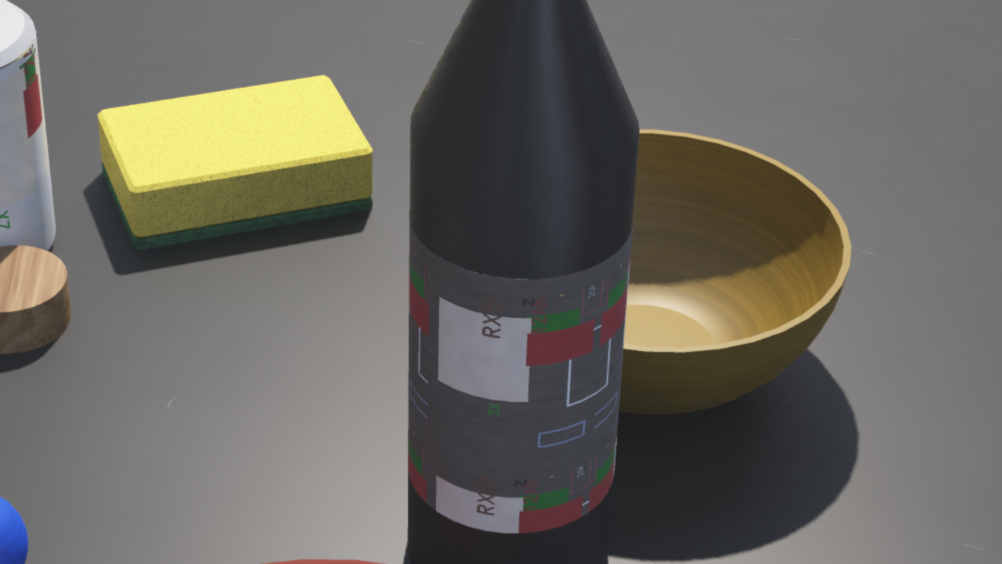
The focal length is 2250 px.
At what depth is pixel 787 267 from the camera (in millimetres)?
958

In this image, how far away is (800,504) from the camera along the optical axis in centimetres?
87.7

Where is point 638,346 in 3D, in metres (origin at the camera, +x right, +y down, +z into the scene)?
(0.052, 0.024, 0.853)

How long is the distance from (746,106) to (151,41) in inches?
12.08

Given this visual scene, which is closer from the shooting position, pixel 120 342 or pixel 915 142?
pixel 120 342

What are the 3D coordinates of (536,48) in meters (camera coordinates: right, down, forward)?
(0.011, -0.073, 0.706)

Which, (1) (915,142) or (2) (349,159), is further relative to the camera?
(1) (915,142)

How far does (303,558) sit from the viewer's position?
33.23 inches

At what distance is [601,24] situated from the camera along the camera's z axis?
3.904 ft

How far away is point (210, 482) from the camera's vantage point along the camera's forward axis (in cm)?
87.8

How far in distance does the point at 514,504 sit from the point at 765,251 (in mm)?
228

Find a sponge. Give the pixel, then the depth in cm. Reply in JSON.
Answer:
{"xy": [234, 161], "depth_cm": 100.7}

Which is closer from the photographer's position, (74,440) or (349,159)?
(74,440)

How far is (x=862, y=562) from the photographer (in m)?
0.851

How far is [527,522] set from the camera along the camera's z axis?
79.6 cm

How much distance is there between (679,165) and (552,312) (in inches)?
10.03

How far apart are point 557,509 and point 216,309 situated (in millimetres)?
235

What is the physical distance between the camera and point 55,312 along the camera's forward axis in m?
0.945
